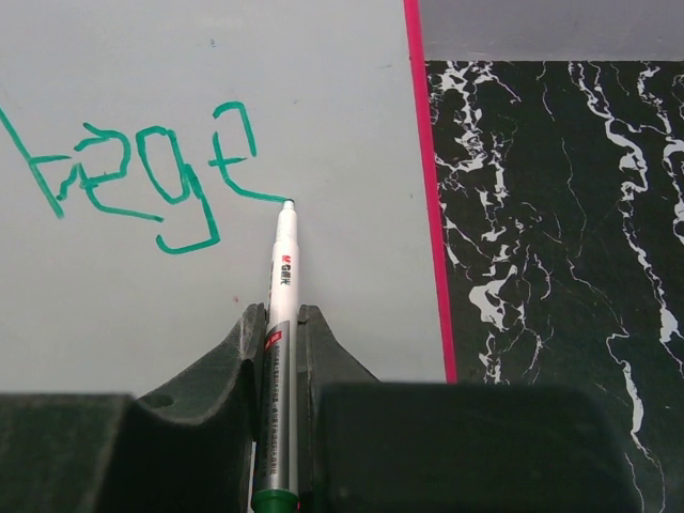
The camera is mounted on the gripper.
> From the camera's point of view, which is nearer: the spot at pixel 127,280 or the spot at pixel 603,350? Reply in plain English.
That would be the spot at pixel 127,280.
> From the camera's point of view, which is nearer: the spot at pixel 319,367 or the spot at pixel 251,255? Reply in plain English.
That would be the spot at pixel 319,367.
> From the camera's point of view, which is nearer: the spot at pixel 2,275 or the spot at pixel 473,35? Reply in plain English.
That would be the spot at pixel 2,275.
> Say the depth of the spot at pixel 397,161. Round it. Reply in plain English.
About 19 cm.
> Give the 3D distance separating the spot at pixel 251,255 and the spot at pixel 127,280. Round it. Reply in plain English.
The distance is about 5 cm.
